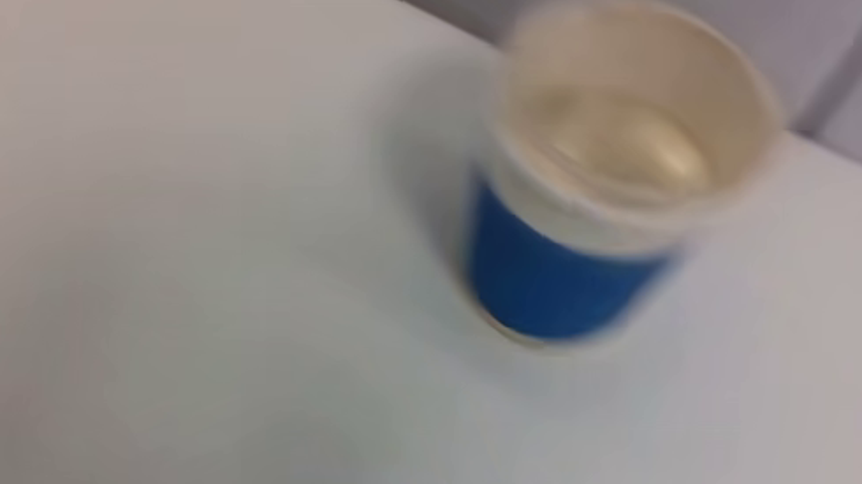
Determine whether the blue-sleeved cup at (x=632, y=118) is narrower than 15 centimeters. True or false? True
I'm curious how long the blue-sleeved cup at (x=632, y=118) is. About 9.2 centimeters
